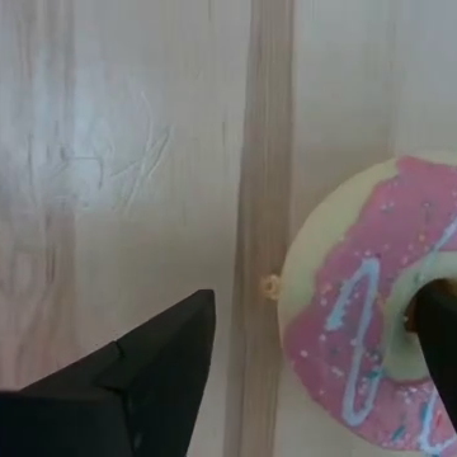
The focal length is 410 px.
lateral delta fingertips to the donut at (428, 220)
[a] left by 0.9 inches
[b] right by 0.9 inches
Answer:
b
